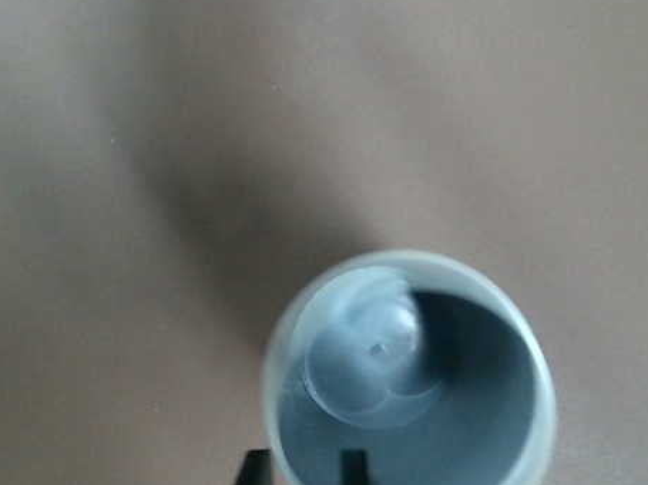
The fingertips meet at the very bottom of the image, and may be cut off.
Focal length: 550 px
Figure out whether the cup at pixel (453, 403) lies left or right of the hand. Right, judging by the image.
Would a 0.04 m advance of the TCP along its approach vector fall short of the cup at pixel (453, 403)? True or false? True
